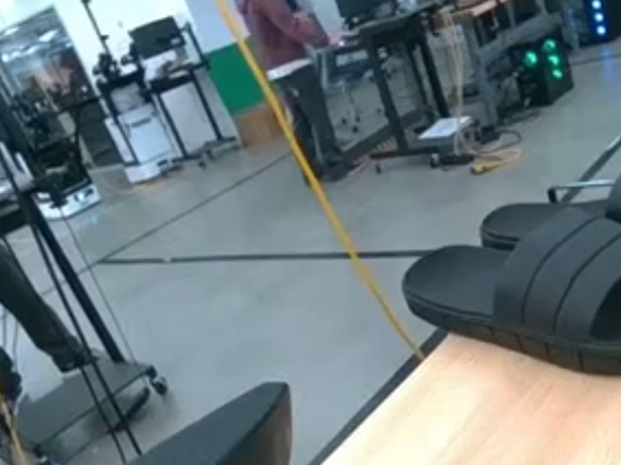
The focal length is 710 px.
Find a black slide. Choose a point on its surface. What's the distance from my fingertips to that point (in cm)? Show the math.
Where the fingertips would meet: pixel (483, 420), depth ≈ 11.0 cm
Black slide: pixel (571, 299), depth ≈ 42.0 cm
Ahead = object depth - fingertip depth = 42.0 - 11.0 = 31.0 cm
Right of the fingertips ≈ 8.1 cm
Down from the fingertips ≈ -1.7 cm
Distance = sqrt(ahead^2 + right^2 + down^2) = sqrt(31.0^2 + 8.1^2 + (-1.7)^2) = 32.1 cm
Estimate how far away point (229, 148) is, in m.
6.202
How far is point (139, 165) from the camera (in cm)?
590.6
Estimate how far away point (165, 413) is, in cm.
272.3
